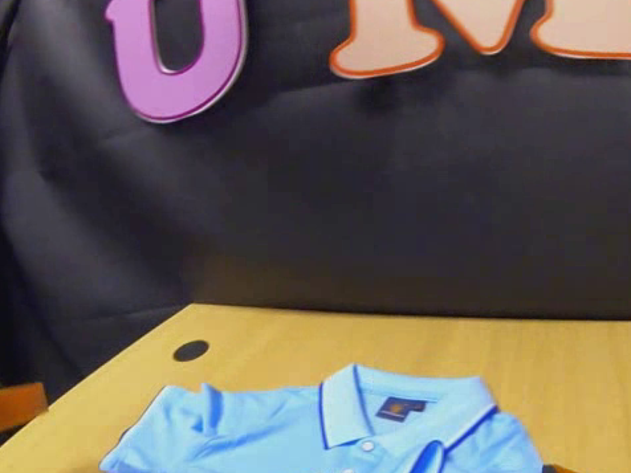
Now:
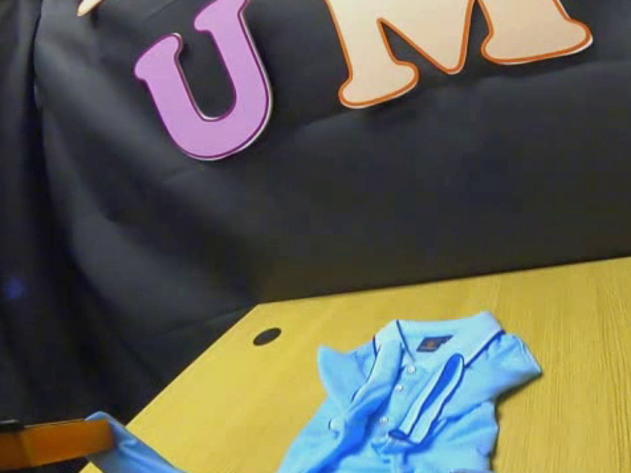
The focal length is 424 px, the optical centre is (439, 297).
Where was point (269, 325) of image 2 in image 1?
[197, 335]
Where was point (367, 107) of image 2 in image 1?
[366, 80]
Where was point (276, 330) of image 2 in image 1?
[204, 344]
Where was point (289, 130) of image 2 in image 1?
[261, 97]
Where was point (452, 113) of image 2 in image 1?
[475, 105]
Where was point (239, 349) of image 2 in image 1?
[157, 359]
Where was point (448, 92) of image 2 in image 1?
[476, 78]
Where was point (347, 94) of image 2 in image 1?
[343, 59]
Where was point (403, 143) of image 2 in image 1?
[403, 133]
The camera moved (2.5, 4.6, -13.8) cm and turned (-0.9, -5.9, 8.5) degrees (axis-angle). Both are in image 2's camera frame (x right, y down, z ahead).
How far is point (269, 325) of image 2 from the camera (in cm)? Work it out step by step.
In image 1: (197, 335)
Lens distortion: too large to triangulate
Estimated depth ≈ 69.7 cm
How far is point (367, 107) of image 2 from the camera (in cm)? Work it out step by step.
In image 1: (366, 80)
Lens distortion: too large to triangulate
Estimated depth ≈ 52.5 cm
